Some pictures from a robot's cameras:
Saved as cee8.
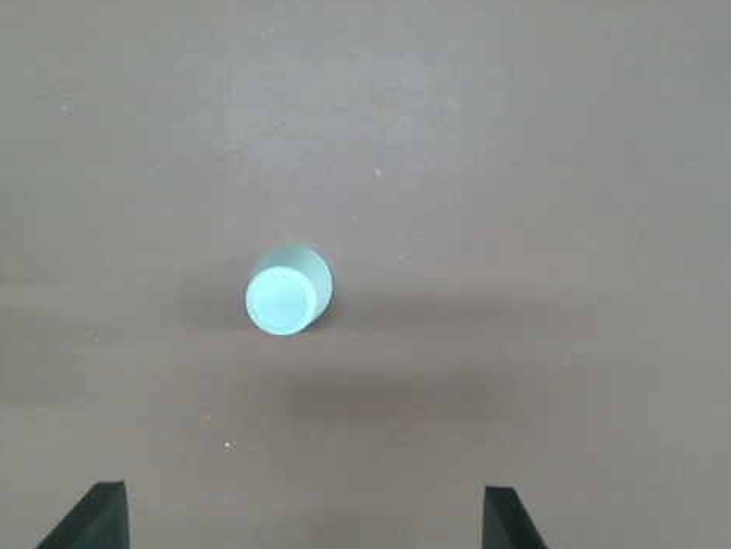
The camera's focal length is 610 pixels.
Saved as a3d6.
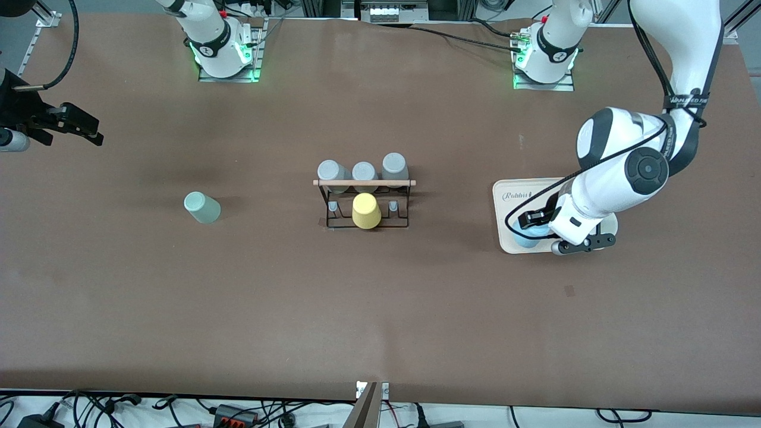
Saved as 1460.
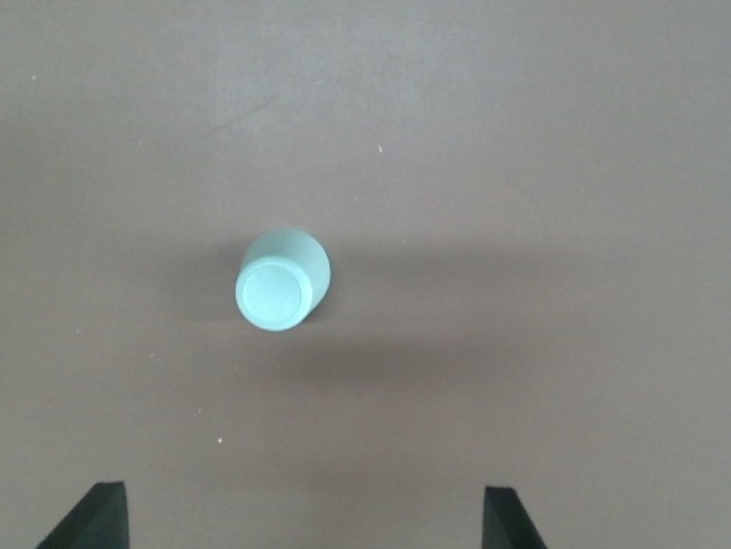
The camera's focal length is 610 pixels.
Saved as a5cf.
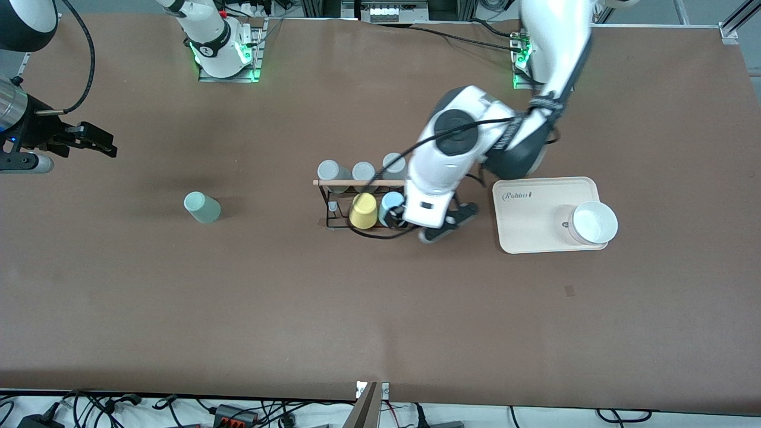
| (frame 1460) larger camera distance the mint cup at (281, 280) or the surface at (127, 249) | The surface at (127, 249) |
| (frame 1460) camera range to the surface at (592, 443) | 55 cm |
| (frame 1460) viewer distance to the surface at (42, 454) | 55 cm |
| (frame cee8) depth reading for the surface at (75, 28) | 53 cm |
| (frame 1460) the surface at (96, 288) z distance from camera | 52 cm |
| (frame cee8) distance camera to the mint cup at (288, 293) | 48 cm |
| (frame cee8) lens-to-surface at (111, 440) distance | 58 cm |
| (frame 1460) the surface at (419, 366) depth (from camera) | 54 cm |
